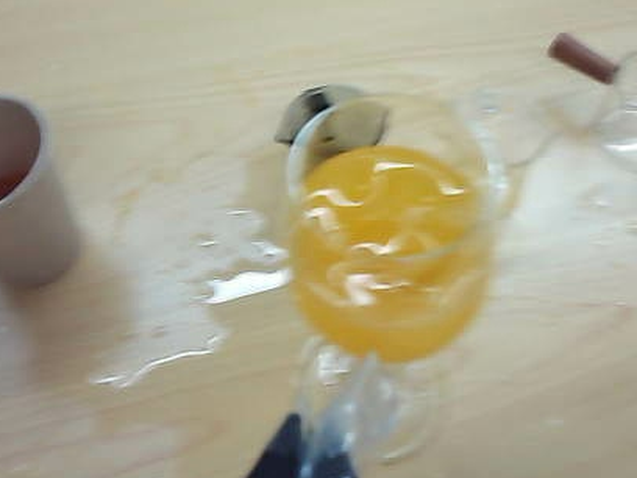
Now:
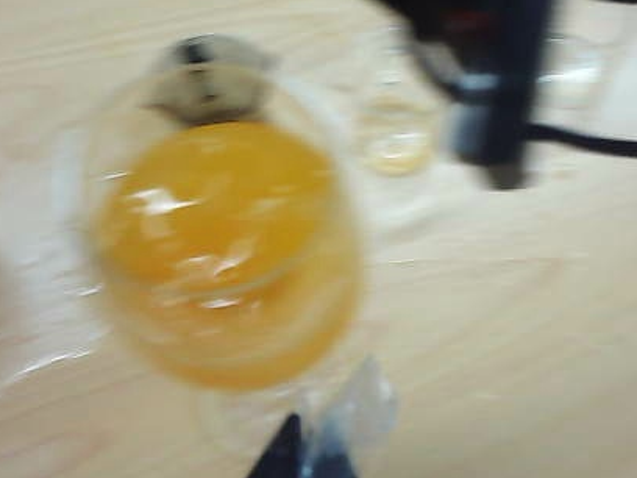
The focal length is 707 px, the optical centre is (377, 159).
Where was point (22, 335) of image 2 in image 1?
[156, 330]
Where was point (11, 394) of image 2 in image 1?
[145, 380]
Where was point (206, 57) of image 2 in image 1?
[329, 103]
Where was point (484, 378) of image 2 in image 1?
[562, 407]
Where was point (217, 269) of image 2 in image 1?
[380, 253]
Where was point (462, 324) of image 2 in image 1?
[542, 356]
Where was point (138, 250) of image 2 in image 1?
[319, 236]
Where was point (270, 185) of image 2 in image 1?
[419, 195]
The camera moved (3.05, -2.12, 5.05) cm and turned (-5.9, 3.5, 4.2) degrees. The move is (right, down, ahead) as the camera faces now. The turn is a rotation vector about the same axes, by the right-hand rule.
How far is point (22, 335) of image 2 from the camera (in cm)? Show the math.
In image 1: (156, 330)
Lens distortion: small
Corrected for the turn = (156, 330) rotated by (5.9, -3.5, -4.2) degrees = (123, 274)
Parallax in x = 123 - 22 = 101 px
Pixels from centre = 123 - 377 = -254 px
Depth = (focal length * move right - pixels from centre * move ahead) / parallax = (707 * 3.05 - (-254) * 5.05) / 101 = (2156.35 - (-1282.7)) / 101 = 3439.05 / 101 = 34.1 cm
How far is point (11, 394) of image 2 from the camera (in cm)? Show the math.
In image 1: (145, 380)
Lens distortion: small
Corrected for the turn = (145, 380) rotated by (5.9, -3.5, -4.2) degrees = (118, 324)
Parallax in x = 118 - 11 = 107 px
Pixels from centre = 118 - 377 = -259 px
Depth = (focal length * move right - pixels from centre * move ahead) / parallax = (707 * 3.05 - (-259) * 5.05) / 107 = (2156.35 - (-1307.95)) / 107 = 3464.3 / 107 = 32.4 cm
